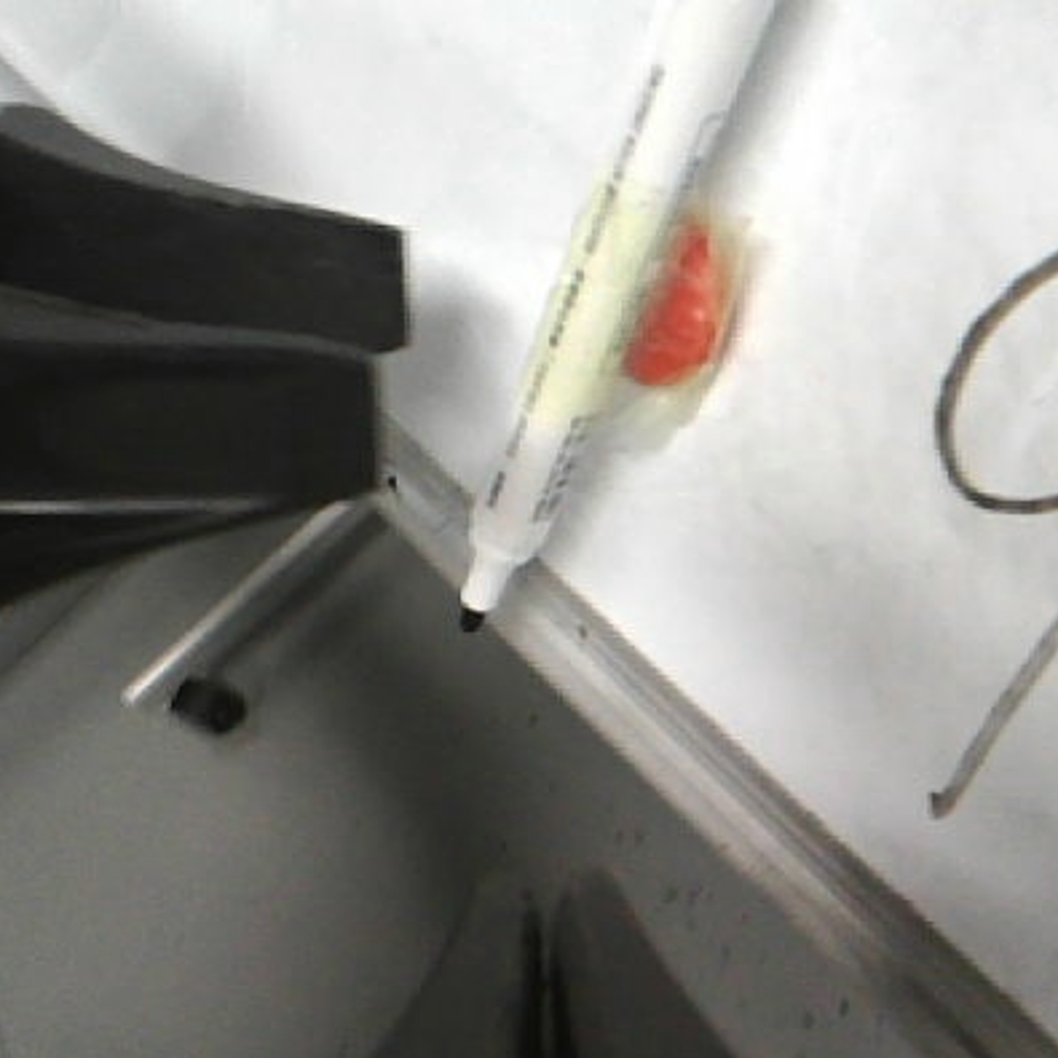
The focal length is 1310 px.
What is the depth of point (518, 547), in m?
0.244
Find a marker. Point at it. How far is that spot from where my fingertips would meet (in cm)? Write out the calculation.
Where the fingertips would meet: at (546, 970), depth ≈ 11.7 cm
Marker: at (708, 38), depth ≈ 21.1 cm
Forward = object depth − fingertip depth = 21.1 − 11.7 = 9.4 cm
Right of the fingertips ≈ 2.7 cm
Down from the fingertips ≈ -12.4 cm
Total distance = √(forward² + right² + down²) = √(9.4² + 2.7² + (-12.4)²) = 15.8 cm
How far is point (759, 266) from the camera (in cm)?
21.8
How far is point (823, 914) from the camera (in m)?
0.237
